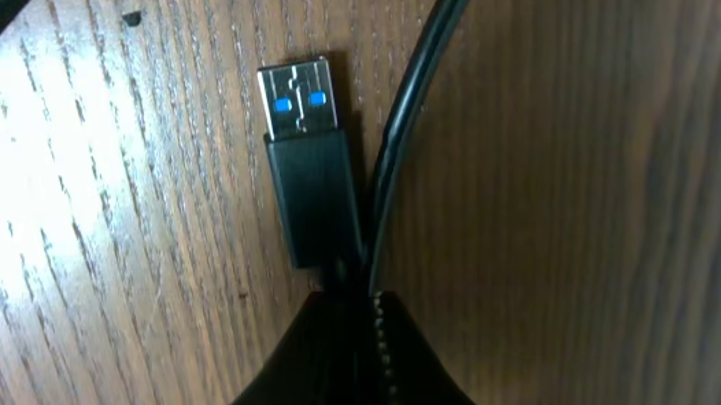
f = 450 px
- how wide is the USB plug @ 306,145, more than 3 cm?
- No
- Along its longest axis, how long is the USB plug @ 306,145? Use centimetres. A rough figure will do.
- 4 cm
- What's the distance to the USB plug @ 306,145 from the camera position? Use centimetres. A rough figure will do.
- 8 cm
